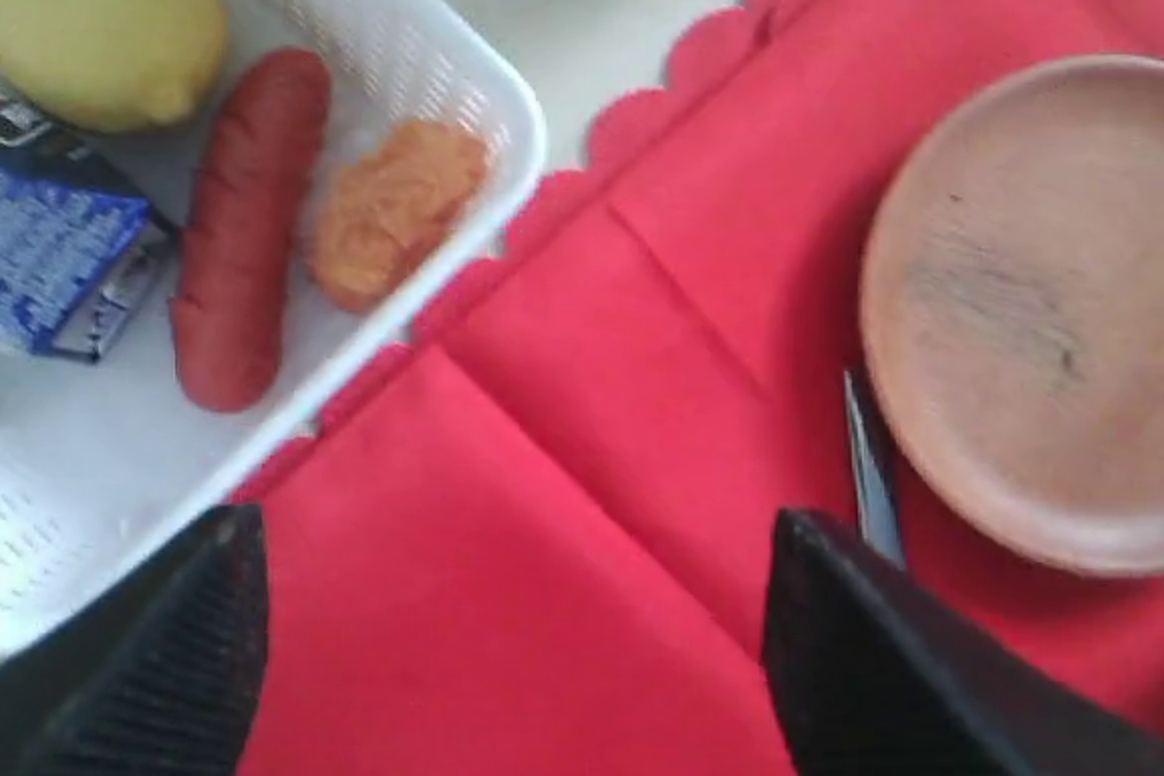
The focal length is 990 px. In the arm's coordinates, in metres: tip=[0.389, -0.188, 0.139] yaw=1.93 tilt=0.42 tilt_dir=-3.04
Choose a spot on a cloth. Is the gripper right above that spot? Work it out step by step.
Cloth: pixel (514, 529)
Where the gripper would land: (459, 457)
Offset right in the picture ≈ 0.016 m
Offset up in the picture ≈ -0.020 m
Picture right, in the arm's axes = (cos(yaw), sin(yaw)) = (cos(1.93), sin(1.93)) = (-0.352, 0.936)
Picture up, in the arm's axes = (-sin(yaw), cos(yaw)) = (-0.936, -0.352)
Move = offset right · picture right + offset up · picture up = 0.016 · (-0.352, 0.936) + (-0.020) · (-0.936, -0.352) = (0.013, 0.022) m
Goal = tip + move = (0.389, -0.188) + (0.013, 0.022) = (0.402, -0.166) m
Distance to move = √(0.013² + 0.022²) = 0.026 m
Lined up (within 0.02 m)? 0.026 ≥ 0.02, so no
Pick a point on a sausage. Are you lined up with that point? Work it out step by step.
Sausage: pixel (248, 228)
Where the gripper would land: (459, 457)
Offset right in the picture ≈ -0.053 m
Offset up in the picture ≈ 0.058 m
Picture right, in the arm's axes = (cos(yaw), sin(yaw)) = (cos(1.93), sin(1.93)) = (-0.352, 0.936)
Picture up, in the arm's axes = (-sin(yaw), cos(yaw)) = (-0.936, -0.352)
Move = offset right · picture right + offset up · picture up = -0.053 · (-0.352, 0.936) + 0.058 · (-0.936, -0.352) = (-0.036, -0.070) m
Goal = tip + move = (0.389, -0.188) + (-0.036, -0.070) = (0.353, -0.258) m
Distance to move = √((-0.036)² + (-0.070)²) = 0.079 m
Lined up (within 0.02 m)? 0.079 ≥ 0.02, so no
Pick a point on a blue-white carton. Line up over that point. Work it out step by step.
Blue-white carton: pixel (27, 228)
Where the gripper would land: (459, 457)
Offset right in the picture ≈ -0.096 m
Offset up in the picture ≈ 0.054 m
Picture right, in the arm's axes = (cos(yaw), sin(yaw)) = (cos(1.93), sin(1.93)) = (-0.352, 0.936)
Picture up, in the arm's axes = (-sin(yaw), cos(yaw)) = (-0.936, -0.352)
Move = offset right · picture right + offset up · picture up = -0.096 · (-0.352, 0.936) + 0.054 · (-0.936, -0.352) = (-0.017, -0.109) m
Goal = tip + move = (0.389, -0.188) + (-0.017, -0.109) = (0.372, -0.297) m
Distance to move = √((-0.017)² + (-0.109)²) = 0.110 m
Already lined up (within 0.02 m)? 0.110 ≥ 0.02, so no
